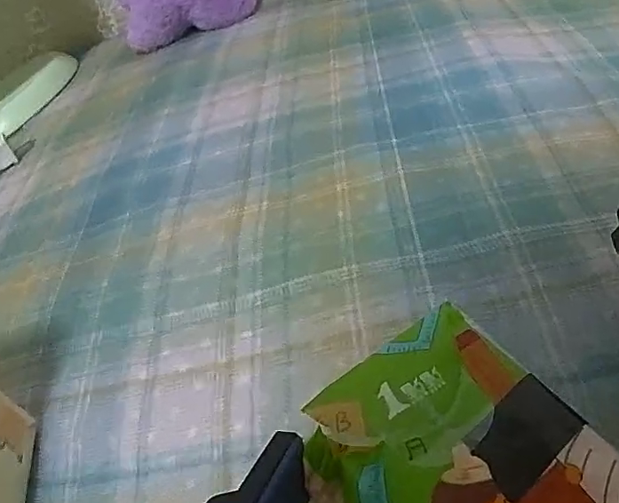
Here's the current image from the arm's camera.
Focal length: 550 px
Between point (491, 468) and point (611, 392), what's the distance (cm)? Digits only.

5.5

which is nearer, point (79, 75) or point (46, 198)

point (46, 198)

Which is the far one, point (491, 468) or point (74, 296)?

point (74, 296)

Tell me if point (312, 76) is nearer to the camera than 50 cm.

yes

Give me the direct distance from point (79, 75) to point (46, 198). (in cm) Digits only.

22.0

Which of these two is further from the camera: point (47, 203), point (611, 392)?

point (47, 203)

Tell me how far it is between point (312, 76) and point (47, 203). (in cm) Digits only.

17.6

